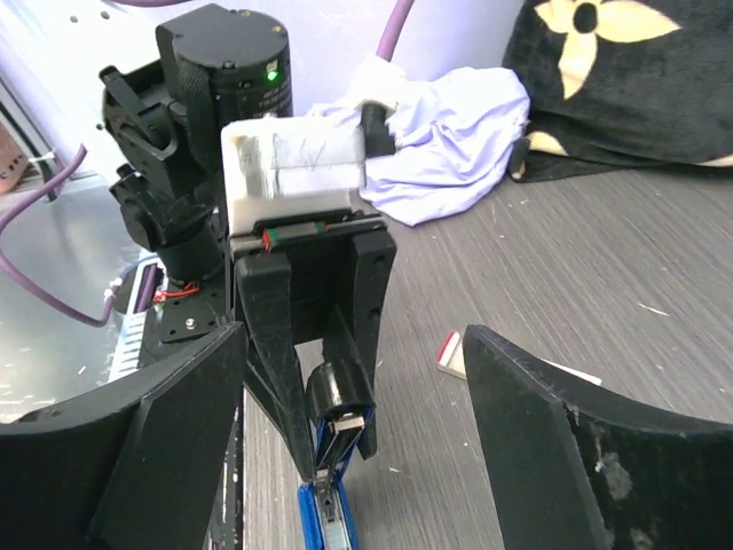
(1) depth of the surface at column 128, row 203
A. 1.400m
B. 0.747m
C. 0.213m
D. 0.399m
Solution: D
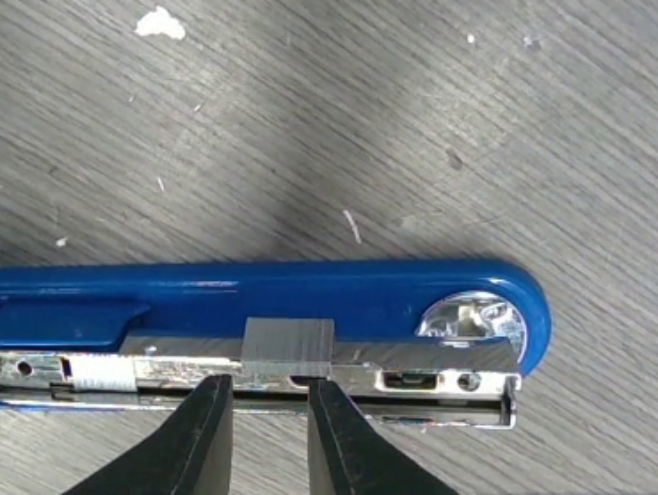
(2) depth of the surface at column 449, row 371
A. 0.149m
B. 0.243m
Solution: A
